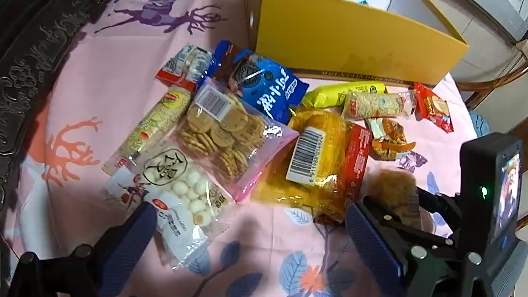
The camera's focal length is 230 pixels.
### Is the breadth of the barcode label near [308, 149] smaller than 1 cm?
no

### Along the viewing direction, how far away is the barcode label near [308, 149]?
approx. 20.3 cm

